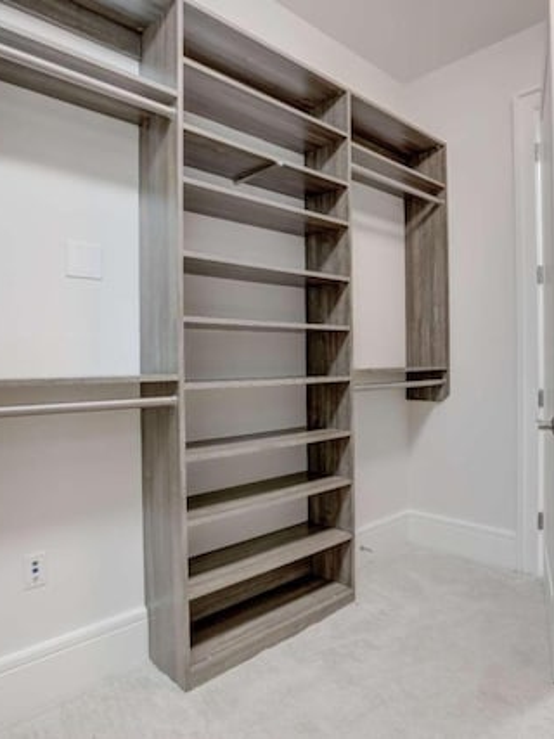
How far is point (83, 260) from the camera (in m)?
1.649
